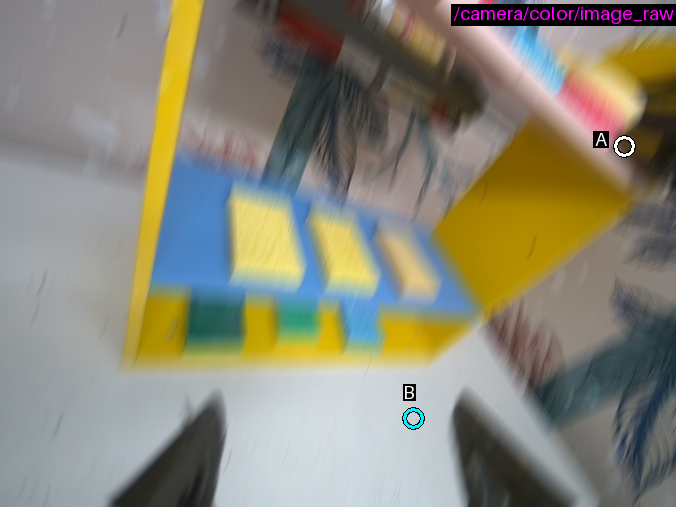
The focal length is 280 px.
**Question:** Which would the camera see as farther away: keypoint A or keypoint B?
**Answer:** Keypoint B

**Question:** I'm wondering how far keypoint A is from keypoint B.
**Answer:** Roughly 43.3 cm

